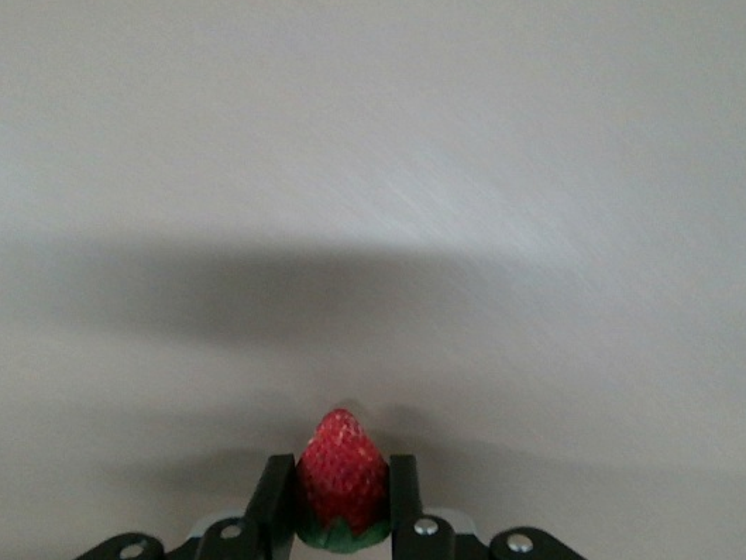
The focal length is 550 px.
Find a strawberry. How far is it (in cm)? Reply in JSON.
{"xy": [341, 469], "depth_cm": 14.9}
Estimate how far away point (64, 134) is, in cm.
17.7
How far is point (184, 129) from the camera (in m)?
0.178
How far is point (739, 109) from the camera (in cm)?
17.8
